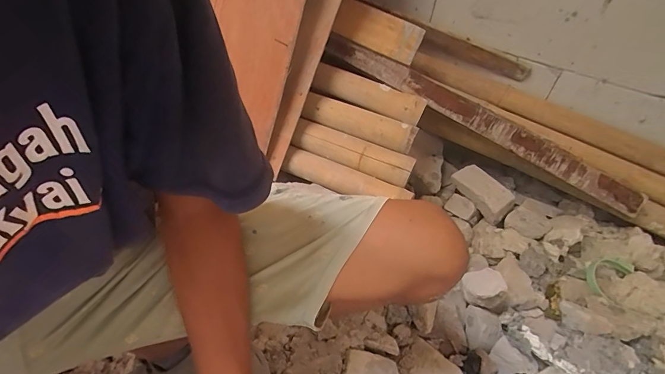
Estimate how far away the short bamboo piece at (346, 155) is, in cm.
88.5
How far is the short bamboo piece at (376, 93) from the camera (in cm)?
90.0
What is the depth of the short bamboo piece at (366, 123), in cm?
89.4
